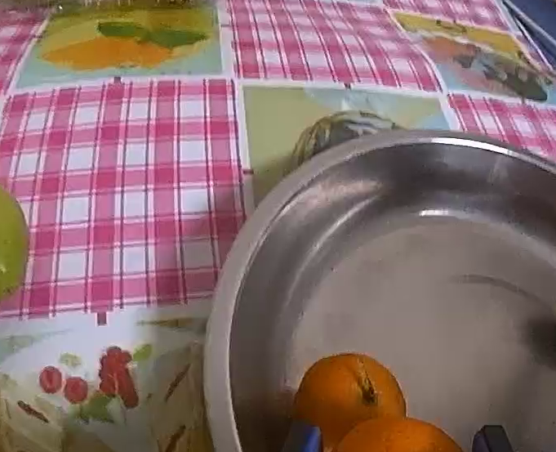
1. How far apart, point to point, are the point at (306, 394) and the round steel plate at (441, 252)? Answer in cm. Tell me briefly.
Close to 10.3 cm.
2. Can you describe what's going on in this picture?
A round metal pan with two orange fruits in it sits on a table covered by a pink-and-white checked cloth with printed fruit pictures. Part of a green, rounded object shows at the left edge, and the tips of a gripper poke in at the bottom.
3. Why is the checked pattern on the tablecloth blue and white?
It's actually pink and white.
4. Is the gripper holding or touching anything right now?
The gripper's two tips are on either side of an orange fruit at the bottom of the view, but it isn't clear whether they are touching it.
